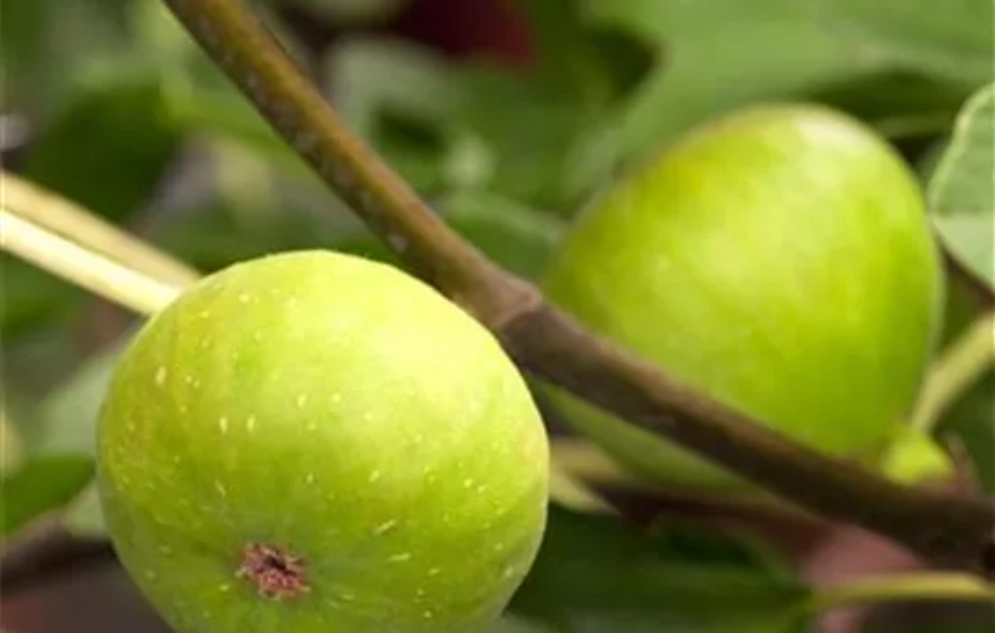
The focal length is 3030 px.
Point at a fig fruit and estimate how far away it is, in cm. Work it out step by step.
Location: (760, 284)
Edges: (554, 302), (938, 252)
Size in the image = √((938 - 554)² + (302 - 252)²) = 387 px
Actual size ≈ 4.3 cm
Depth = focal length × actual size / size in the image = 3030 × 4.3 / 387 = 33.7 cm
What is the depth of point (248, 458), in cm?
27.2
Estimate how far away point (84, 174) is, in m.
0.424
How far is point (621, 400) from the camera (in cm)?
31.3
